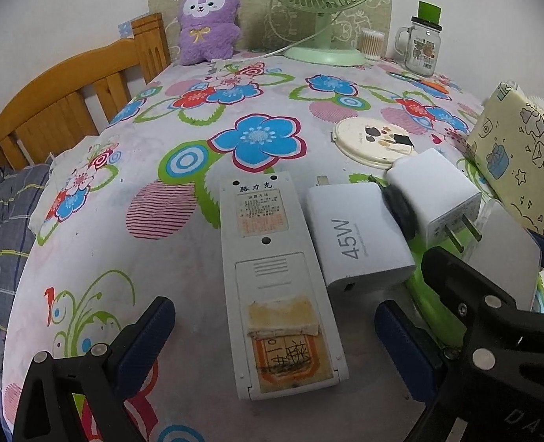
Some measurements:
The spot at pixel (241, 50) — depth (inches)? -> 18.4 inches
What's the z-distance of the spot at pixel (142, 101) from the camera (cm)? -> 30.0 centimetres
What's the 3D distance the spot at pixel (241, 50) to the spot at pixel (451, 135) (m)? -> 0.483 metres
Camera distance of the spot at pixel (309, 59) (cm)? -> 37.9 centimetres
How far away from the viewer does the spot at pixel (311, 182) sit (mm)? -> 169 millimetres
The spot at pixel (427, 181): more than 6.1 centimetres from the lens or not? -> yes
